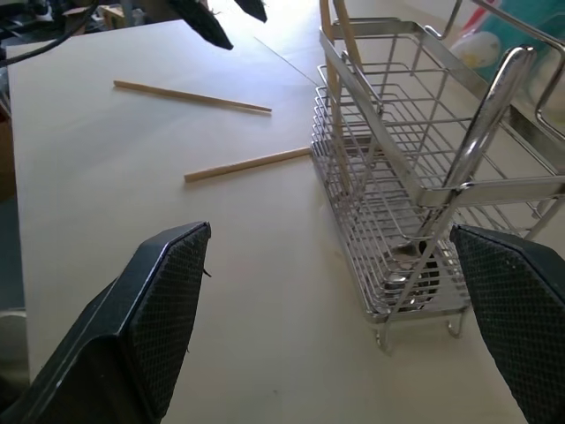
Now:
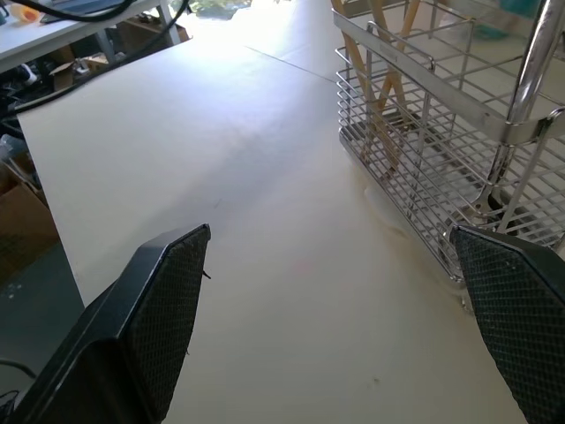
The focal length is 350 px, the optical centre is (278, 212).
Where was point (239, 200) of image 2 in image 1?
[200, 191]
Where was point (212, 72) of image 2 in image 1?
[213, 56]
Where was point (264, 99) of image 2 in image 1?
[255, 94]
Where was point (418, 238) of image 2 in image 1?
[351, 266]
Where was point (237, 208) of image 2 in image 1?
[197, 198]
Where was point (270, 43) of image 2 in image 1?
[278, 39]
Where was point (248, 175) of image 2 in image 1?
[217, 168]
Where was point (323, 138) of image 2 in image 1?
[299, 147]
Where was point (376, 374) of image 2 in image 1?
[274, 388]
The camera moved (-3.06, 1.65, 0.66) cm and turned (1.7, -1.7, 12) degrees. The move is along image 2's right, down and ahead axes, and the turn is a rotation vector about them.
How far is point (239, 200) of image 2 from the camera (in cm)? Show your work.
Match in image 1: (200, 191)
Lens distortion: small
Corrected for the turn = (200, 191) rotated by (-1.7, 1.7, -12) degrees = (209, 217)
Shift in x = 209 - 239 = -30 px
Pixels from centre = 209 - 278 = -69 px
Depth = (focal length * move right - pixels from centre * move ahead) / shift = (350 * (-3.06) - (-69) * 0.66) / (-30) = (-1071 - (-45.54)) / (-30) = -1025.46 / (-30) = 34.2 cm
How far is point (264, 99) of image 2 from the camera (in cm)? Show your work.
Match in image 1: (255, 94)
Lens distortion: small
Corrected for the turn = (255, 94) rotated by (-1.7, 1.7, -12) degrees = (243, 112)
Shift in x = 243 - 264 = -21 px
Pixels from centre = 243 - 278 = -35 px
Depth = (focal length * move right - pixels from centre * move ahead) / shift = (350 * (-3.06) - (-35) * 0.66) / (-21) = (-1071 - (-23.1)) / (-21) = -1047.9 / (-21) = 49.9 cm
